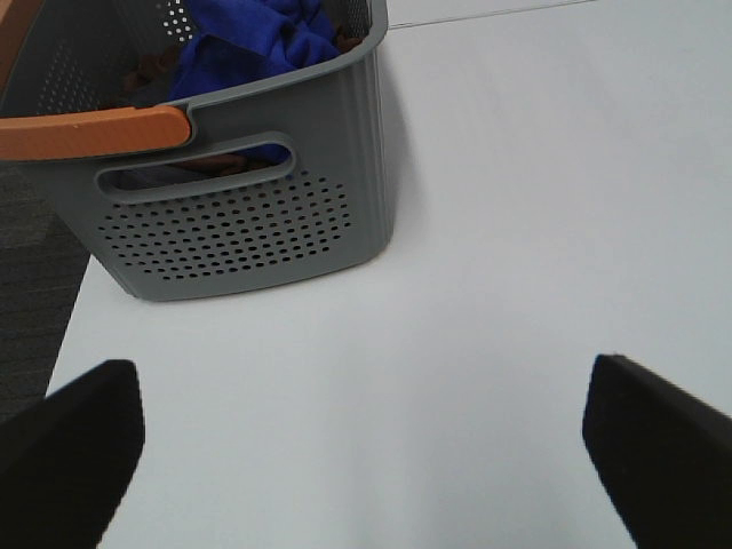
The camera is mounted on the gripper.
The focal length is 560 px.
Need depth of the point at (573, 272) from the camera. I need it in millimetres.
435 millimeters
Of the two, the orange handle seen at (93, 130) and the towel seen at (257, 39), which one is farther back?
The towel
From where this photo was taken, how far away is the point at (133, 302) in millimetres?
469 millimeters
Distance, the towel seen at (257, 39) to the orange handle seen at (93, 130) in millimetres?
230 millimeters
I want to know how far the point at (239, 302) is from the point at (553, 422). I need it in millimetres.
249 millimeters
